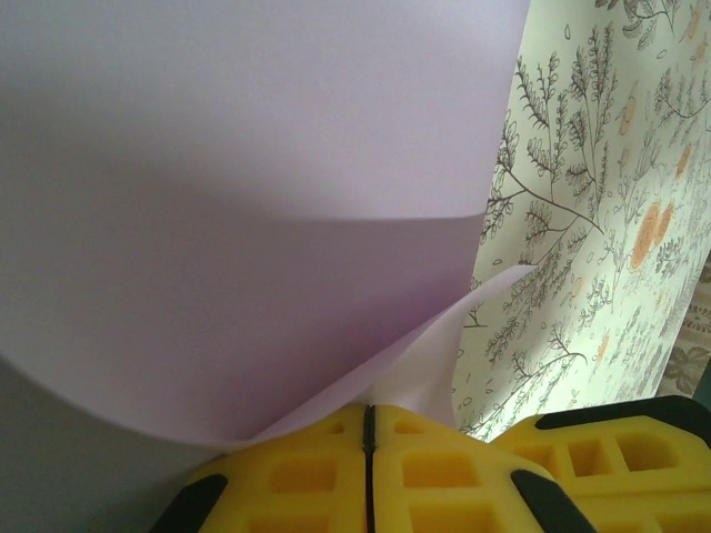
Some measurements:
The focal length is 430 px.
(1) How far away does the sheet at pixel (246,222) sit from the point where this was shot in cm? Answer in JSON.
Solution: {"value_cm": 5.9}
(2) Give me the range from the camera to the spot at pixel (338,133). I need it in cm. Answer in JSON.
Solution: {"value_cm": 6.6}
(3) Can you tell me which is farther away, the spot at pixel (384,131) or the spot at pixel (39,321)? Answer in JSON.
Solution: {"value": "spot at pixel (384,131)"}
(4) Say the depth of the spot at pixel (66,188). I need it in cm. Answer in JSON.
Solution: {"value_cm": 4.4}
